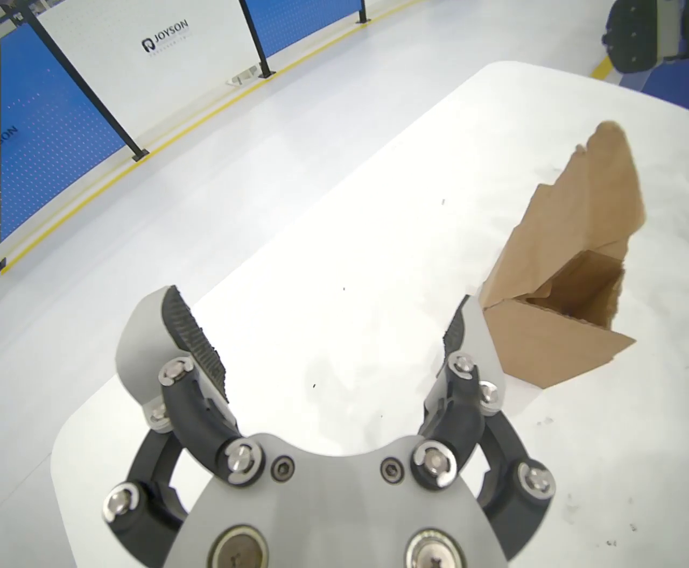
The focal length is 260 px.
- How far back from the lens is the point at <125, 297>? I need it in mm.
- The point at <125, 297> has a depth from the camera of 1294 mm.
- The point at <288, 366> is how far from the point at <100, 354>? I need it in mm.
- The real-world distance between the point at <100, 354> and the point at <288, 366> is approximately 1396 mm.
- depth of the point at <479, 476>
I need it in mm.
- The point at <479, 476> is at a depth of 192 mm.
